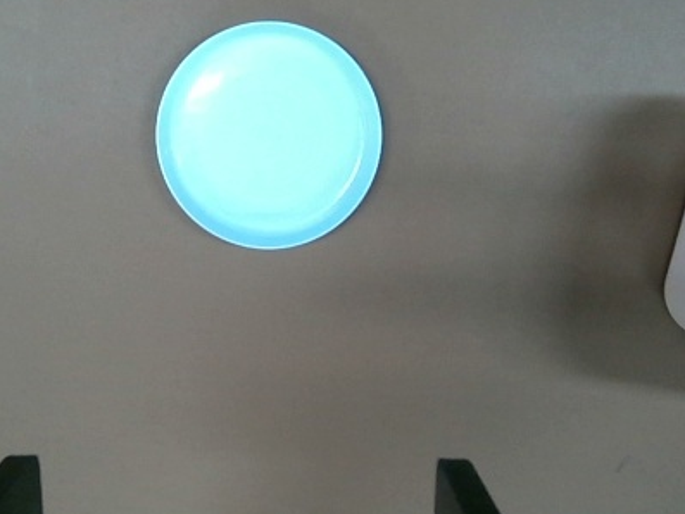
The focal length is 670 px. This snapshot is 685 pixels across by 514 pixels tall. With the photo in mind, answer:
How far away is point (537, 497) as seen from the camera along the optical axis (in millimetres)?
658

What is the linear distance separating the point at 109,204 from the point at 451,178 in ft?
0.969

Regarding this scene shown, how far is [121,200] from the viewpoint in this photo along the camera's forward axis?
0.561m

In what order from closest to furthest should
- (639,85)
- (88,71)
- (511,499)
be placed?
1. (88,71)
2. (639,85)
3. (511,499)

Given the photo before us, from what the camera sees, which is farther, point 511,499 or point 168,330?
point 511,499

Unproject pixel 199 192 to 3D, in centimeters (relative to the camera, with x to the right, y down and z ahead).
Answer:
(-12.2, -5.5, 56.0)

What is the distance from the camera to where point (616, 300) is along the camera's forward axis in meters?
0.623

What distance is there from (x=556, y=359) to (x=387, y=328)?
0.158m

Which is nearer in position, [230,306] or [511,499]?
[230,306]

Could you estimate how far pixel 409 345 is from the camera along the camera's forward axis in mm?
613

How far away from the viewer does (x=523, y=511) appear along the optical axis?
2.165ft

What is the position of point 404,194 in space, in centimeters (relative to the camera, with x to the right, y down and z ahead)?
(5.2, -5.5, 58.4)

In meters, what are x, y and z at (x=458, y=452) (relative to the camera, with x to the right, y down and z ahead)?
(0.107, 0.183, 0.640)

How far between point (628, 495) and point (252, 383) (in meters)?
0.376

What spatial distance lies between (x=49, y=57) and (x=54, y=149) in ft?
0.248

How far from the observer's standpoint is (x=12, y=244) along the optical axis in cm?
56.0

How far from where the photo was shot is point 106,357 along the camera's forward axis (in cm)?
58.9

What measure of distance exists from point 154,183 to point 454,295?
281 millimetres

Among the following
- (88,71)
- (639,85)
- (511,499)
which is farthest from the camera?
(511,499)

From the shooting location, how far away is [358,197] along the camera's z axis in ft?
1.851

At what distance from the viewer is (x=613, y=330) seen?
628 mm

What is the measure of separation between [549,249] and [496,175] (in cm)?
8.3

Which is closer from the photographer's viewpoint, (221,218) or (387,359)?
(221,218)
